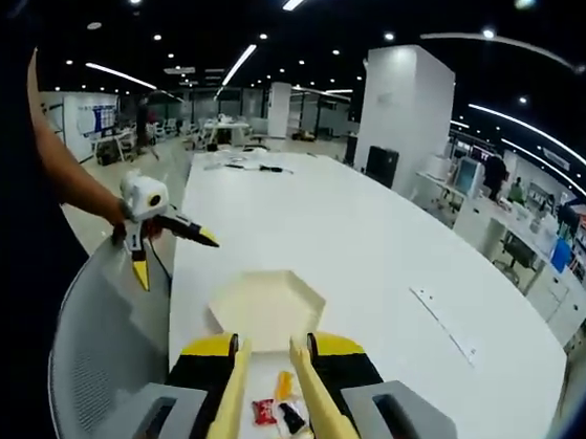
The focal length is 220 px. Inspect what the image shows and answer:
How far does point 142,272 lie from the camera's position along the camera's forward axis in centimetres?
27.0

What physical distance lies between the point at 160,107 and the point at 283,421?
7405 mm

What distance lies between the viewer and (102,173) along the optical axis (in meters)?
3.54

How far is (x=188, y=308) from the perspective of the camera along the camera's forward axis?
0.38 meters

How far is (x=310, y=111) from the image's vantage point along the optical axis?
588.7 centimetres

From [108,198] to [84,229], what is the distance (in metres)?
2.85

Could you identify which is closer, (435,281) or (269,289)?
(269,289)

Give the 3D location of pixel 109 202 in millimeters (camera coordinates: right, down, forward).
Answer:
(-362, -42, 329)

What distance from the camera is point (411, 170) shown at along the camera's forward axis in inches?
104.27

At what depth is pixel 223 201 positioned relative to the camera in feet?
2.77

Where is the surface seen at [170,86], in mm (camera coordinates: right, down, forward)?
(-3559, -4143, 5055)

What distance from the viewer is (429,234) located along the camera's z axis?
0.84 meters

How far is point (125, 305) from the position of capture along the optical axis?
0.963 ft

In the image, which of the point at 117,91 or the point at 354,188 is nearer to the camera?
the point at 354,188

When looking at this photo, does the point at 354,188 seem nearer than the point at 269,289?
No

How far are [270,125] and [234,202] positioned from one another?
569.5 centimetres

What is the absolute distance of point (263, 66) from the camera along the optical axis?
466.0cm

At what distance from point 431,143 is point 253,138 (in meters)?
4.61

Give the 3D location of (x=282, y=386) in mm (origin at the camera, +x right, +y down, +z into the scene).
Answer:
(-11, 251, 266)

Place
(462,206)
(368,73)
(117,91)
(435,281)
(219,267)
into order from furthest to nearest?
(117,91)
(368,73)
(462,206)
(435,281)
(219,267)

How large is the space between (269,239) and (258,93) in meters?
6.40

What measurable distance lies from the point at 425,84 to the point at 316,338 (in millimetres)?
3280

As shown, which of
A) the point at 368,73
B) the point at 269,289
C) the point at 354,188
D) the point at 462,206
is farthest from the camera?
the point at 368,73
